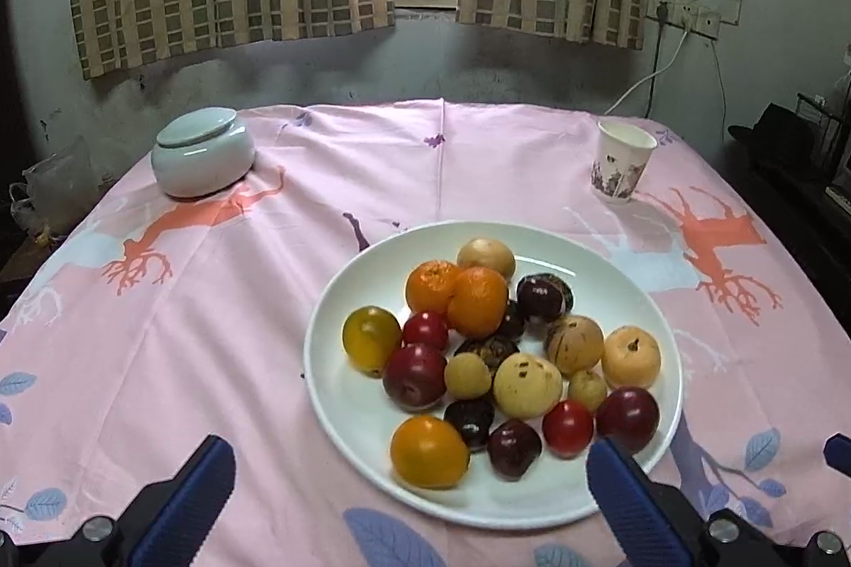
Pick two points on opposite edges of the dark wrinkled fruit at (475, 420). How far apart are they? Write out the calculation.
Actual size ≈ 2.6 cm
Edges: (459, 400), (488, 435)
Size in pixels = √((488 - 459)² + (435 - 400)²) = 45 px
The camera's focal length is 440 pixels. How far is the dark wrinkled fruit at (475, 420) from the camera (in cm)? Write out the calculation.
Distance = focal length · actual size / size in pixels = 440 · 2.6 / 45 = 25.4 cm
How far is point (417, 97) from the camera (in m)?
1.078
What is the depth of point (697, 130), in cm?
103.4
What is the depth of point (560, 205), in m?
0.450
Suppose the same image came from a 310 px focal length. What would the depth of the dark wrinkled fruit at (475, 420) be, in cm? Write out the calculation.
Distance = focal length · actual size / size in pixels = 310 · 2.6 / 45 = 17.9 cm
